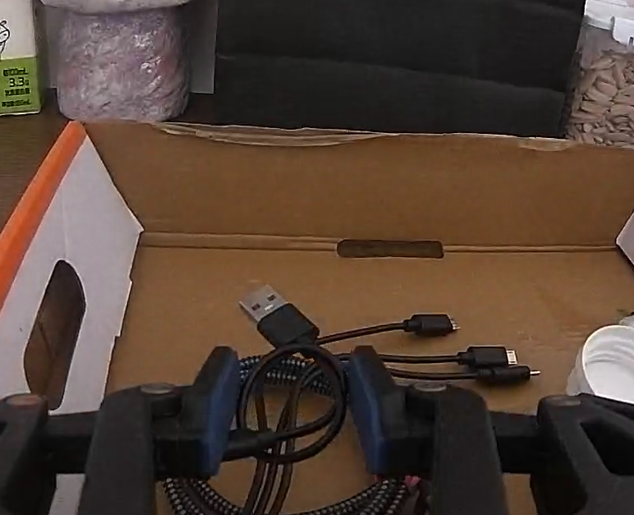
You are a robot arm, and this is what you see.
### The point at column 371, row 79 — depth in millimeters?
407 millimetres

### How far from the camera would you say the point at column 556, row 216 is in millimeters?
331 millimetres

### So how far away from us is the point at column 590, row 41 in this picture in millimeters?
393 millimetres

